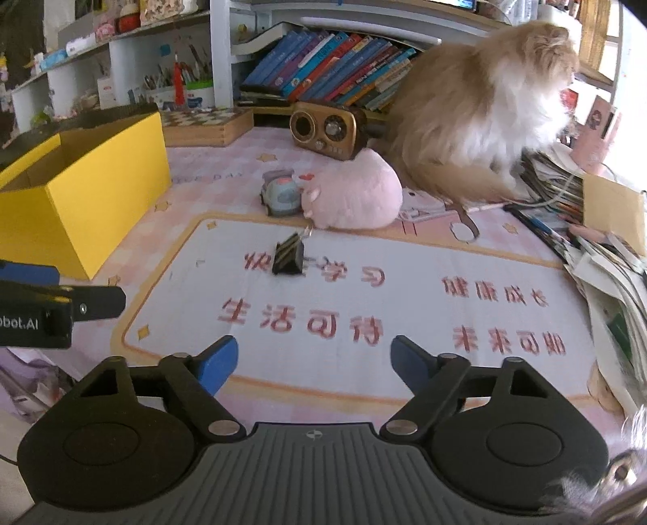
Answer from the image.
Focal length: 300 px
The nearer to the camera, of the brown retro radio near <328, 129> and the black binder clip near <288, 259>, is the black binder clip.
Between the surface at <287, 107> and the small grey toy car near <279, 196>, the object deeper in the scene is the surface at <287, 107>.
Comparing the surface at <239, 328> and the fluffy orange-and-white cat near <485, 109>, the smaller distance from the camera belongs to the surface at <239, 328>.
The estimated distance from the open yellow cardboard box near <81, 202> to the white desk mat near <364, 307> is twenty-nine centimetres.
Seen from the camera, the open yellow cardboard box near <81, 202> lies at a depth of twenty-three centimetres.
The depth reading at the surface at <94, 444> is four centimetres.
